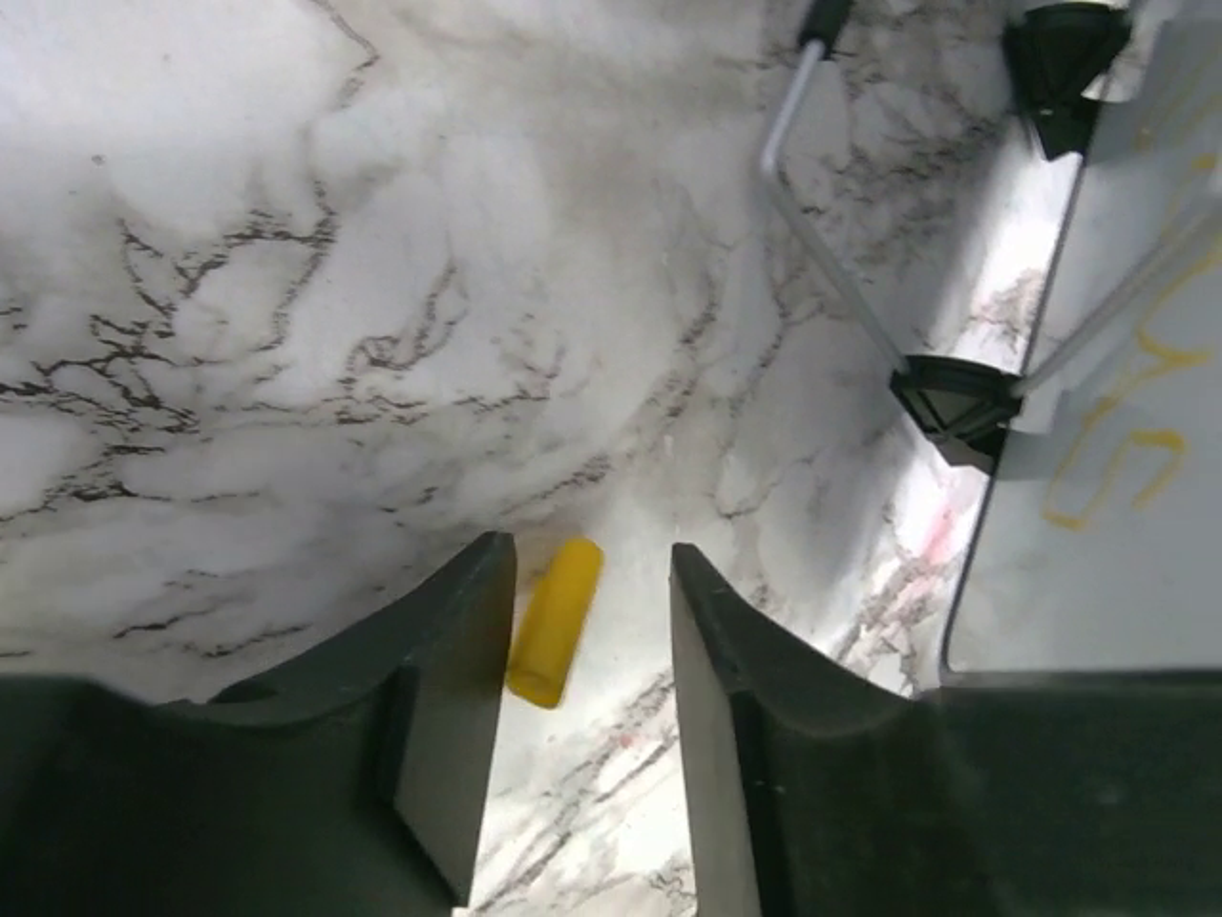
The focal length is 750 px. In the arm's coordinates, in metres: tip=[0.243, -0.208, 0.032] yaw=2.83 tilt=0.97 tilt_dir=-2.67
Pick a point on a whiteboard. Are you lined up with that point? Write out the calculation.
Whiteboard: at (1093, 574)
Where the gripper would land, going straight down: (519, 537)
Gap right in the picture ≈ 0.080 m
Gap up in the picture ≈ -0.006 m
Picture right, in the arm's axes = (cos(yaw), sin(yaw)) = (cos(2.83), sin(2.83)) = (-0.952, 0.307)
Picture up, in the arm's axes = (-sin(yaw), cos(yaw)) = (-0.307, -0.952)
Move = gap right · picture right + gap up · picture up = 0.080 · (-0.952, 0.307) + (-0.006) · (-0.307, -0.952) = (-0.074, 0.030) m
Goal = tip + move = (0.243, -0.208) + (-0.074, 0.030) = (0.169, -0.178) m
Length of the move = √((-0.074)² + 0.030²) = 0.080 m
Lined up (within 0.02 m)? 0.080 ≥ 0.02, so no
